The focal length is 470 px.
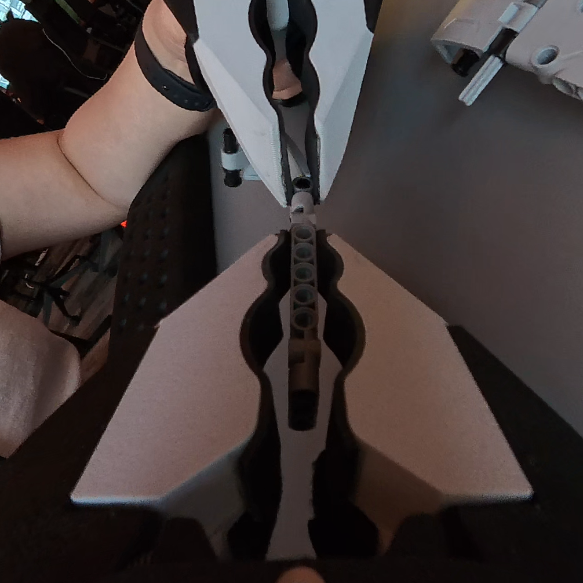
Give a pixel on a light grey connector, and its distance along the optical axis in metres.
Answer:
(300, 204), 0.148 metres

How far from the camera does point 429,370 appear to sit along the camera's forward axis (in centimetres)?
8.4

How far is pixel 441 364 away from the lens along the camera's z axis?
0.278 feet

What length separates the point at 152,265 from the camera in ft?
0.97

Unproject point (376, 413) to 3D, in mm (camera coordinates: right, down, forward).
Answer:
(14, 19, 76)

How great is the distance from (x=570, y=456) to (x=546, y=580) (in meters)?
0.02

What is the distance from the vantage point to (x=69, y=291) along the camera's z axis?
3.49 metres

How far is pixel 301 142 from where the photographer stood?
270mm

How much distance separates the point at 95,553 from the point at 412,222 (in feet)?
0.46

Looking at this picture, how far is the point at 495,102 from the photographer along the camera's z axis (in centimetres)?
15.7

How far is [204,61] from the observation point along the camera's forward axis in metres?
0.16

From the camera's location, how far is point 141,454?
72mm

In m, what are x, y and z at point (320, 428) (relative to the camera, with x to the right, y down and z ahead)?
(0.010, 0.048, 0.167)
